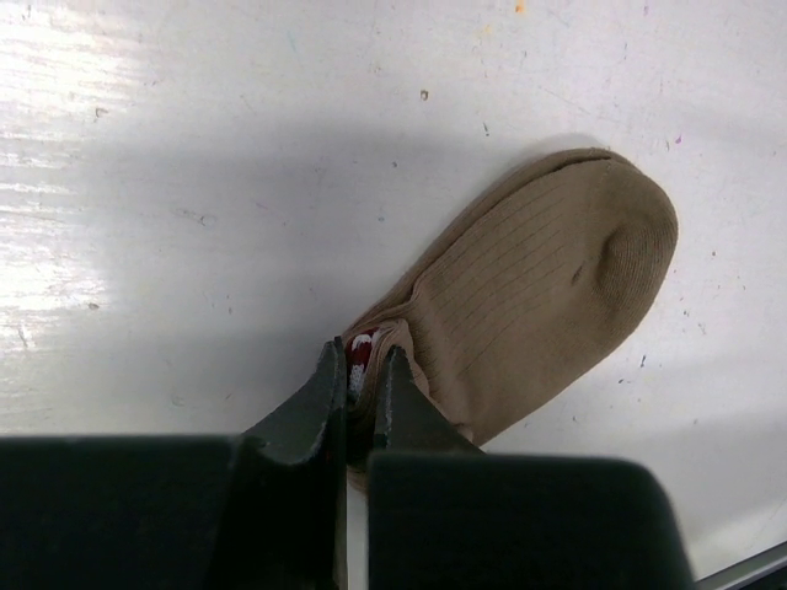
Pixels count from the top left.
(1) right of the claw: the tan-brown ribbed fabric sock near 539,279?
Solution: Yes.
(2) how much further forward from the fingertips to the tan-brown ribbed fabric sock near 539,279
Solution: 40 mm along the approach axis.
